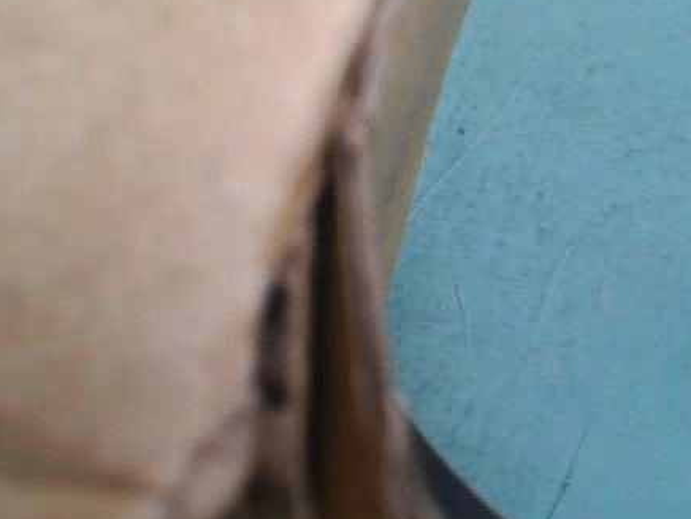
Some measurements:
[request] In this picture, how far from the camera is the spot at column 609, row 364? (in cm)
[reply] 22.9 centimetres
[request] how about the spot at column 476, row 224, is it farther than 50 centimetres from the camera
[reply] No
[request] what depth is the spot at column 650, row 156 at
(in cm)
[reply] 24.4 centimetres
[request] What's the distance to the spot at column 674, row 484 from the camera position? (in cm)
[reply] 22.2 centimetres
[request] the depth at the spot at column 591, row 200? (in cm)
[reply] 24.1 centimetres
